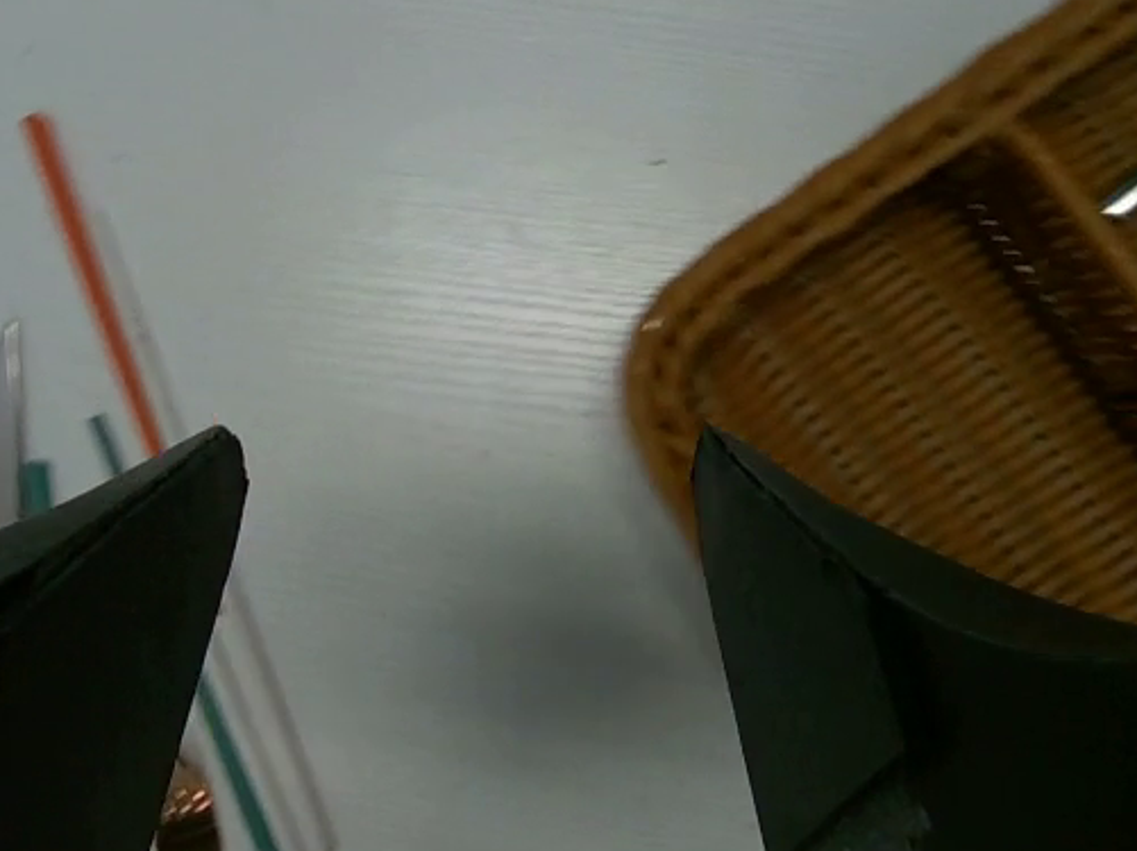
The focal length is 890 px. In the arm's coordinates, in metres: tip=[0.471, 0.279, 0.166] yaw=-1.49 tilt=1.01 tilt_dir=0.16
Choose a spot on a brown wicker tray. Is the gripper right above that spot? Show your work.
Brown wicker tray: pixel (974, 352)
Where the gripper would land: (542, 457)
Gap right in the picture: about 0.136 m
Gap up in the picture: about 0.033 m
Picture right, in the arm's axes = (cos(yaw), sin(yaw)) = (cos(-1.49), sin(-1.49)) = (0.081, -0.997)
Picture up, in the arm's axes = (-sin(yaw), cos(yaw)) = (0.997, 0.081)
Move = gap right * picture right + gap up * picture up = 0.136 * (0.081, -0.997) + 0.033 * (0.997, 0.081) = (0.044, -0.133) m
New position = tip + move = (0.471, 0.279) + (0.044, -0.133) = (0.515, 0.146) m
Distance to move = sqrt(0.044^2 + (-0.133)^2) = 0.140 m
Lined up (within 0.02 m)? 0.140 >= 0.02, so no
